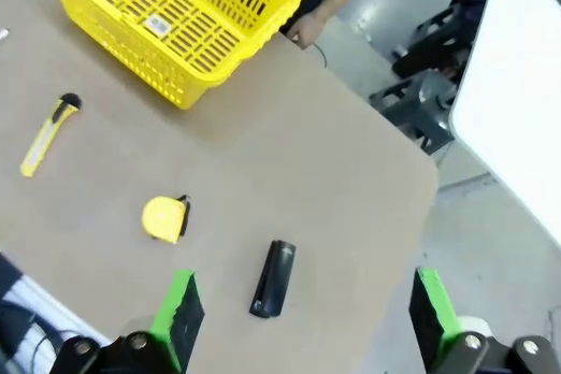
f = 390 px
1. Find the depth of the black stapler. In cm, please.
~53.1cm
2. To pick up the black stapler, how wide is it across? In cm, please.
~4.0cm
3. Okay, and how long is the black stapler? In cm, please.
~11.4cm
